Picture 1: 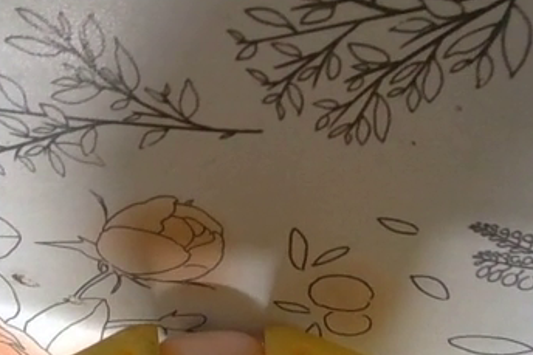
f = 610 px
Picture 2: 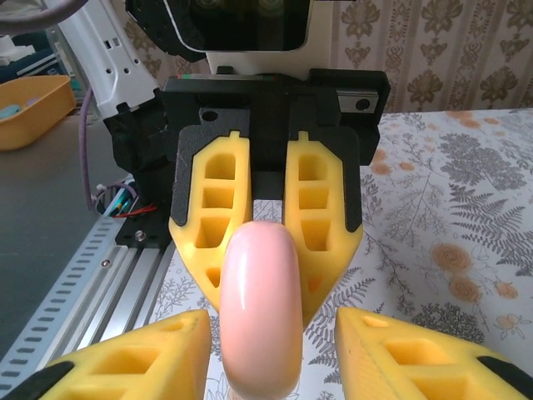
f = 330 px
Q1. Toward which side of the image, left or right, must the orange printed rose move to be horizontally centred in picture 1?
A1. Right

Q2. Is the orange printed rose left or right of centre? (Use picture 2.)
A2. Right

